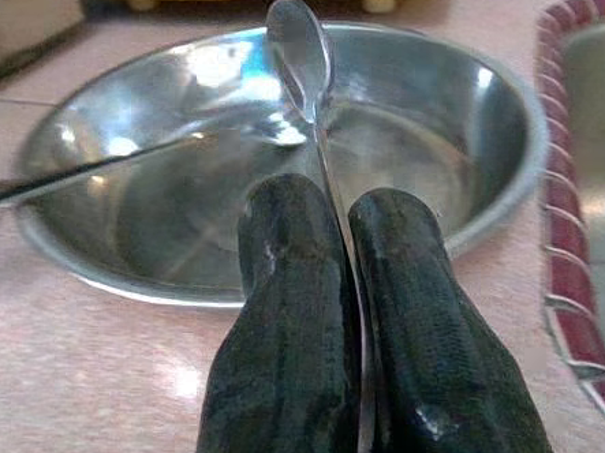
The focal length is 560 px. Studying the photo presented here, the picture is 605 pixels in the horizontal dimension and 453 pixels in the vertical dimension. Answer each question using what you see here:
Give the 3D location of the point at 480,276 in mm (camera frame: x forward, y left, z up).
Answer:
(156, -51, -14)

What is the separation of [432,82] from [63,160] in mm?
143

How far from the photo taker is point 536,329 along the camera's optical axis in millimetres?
142

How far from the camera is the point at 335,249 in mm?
79

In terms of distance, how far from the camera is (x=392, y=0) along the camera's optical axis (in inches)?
11.53

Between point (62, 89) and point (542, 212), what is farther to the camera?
point (62, 89)

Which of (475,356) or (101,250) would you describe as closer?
(475,356)

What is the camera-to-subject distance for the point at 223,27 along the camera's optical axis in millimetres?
310

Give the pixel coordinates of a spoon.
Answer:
(303,59)

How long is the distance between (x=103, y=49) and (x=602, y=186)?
1.078 feet

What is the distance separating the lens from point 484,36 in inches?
11.04

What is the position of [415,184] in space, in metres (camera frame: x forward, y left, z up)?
(0.198, -0.041, 0.015)

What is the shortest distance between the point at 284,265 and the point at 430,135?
156 mm

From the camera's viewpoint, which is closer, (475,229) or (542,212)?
(475,229)

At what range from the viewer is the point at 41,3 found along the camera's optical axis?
0.284 meters

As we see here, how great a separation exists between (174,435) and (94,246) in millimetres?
71

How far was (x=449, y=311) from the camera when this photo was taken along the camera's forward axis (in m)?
0.068

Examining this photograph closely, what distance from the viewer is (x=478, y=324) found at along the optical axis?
6.8cm
